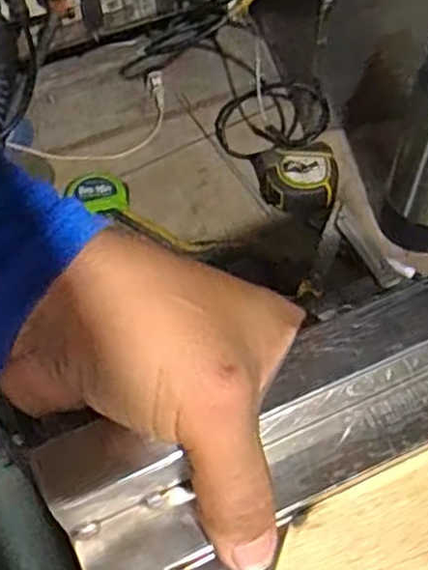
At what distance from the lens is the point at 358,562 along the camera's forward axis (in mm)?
237

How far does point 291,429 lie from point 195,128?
2.219 ft

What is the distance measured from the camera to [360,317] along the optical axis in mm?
255

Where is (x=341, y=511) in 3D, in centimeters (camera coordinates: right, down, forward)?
(4.5, 8.0, 24.7)

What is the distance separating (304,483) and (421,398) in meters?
0.056

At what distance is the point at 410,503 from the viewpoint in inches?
9.74

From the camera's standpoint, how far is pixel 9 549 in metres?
1.384

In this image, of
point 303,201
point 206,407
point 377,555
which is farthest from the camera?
point 303,201

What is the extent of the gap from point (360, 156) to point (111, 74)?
0.334 m

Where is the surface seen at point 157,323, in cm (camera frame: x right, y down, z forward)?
(-1.6, 1.1, 20.7)

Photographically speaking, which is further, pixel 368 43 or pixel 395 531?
pixel 368 43

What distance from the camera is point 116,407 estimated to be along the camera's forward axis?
0.215m

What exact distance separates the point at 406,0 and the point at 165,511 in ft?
2.208

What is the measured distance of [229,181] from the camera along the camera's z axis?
2.771 feet

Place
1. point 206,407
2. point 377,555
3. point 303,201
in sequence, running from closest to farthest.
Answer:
1. point 206,407
2. point 377,555
3. point 303,201

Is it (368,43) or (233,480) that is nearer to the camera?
(233,480)

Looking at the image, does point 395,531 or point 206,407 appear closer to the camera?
point 206,407

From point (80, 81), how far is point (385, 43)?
1.263 ft

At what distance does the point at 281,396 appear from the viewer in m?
0.240

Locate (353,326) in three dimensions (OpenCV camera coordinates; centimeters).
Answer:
(4.9, 1.5, 25.3)

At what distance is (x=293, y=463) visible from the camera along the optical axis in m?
0.251

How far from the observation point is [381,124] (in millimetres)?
888
